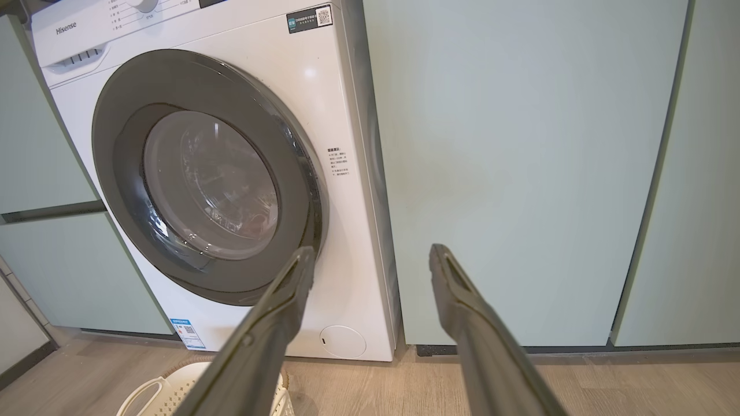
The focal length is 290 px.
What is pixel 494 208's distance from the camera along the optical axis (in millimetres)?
475

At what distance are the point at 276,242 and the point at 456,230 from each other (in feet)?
1.115

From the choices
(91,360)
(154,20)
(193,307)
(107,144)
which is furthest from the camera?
(91,360)

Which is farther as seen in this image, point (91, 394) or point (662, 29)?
point (91, 394)

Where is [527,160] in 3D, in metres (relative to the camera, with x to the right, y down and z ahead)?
(0.246, -0.073, 0.436)

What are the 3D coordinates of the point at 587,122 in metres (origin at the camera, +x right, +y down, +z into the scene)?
(0.318, -0.125, 0.402)

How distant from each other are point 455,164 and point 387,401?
1.714ft

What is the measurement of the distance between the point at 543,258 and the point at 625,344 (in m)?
0.289

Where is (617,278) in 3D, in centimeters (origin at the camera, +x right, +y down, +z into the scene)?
(44.7, 12.8, 49.5)

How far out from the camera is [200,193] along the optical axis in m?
0.584

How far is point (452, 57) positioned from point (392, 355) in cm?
62.5

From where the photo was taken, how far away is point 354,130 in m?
0.452

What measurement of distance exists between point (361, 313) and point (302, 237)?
8.99 inches

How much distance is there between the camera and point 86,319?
83.9 cm

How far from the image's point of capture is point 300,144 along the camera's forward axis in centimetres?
44.6

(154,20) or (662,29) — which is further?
(154,20)

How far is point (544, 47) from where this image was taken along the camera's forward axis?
37.4 cm

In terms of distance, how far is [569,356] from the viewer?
0.640 metres

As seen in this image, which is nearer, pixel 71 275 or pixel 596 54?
pixel 596 54

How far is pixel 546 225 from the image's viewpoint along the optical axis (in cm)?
47.4

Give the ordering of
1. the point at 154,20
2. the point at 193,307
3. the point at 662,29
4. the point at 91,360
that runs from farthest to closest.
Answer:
1. the point at 91,360
2. the point at 193,307
3. the point at 154,20
4. the point at 662,29

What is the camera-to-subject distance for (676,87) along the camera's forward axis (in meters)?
0.368

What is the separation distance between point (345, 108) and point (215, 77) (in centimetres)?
20.8
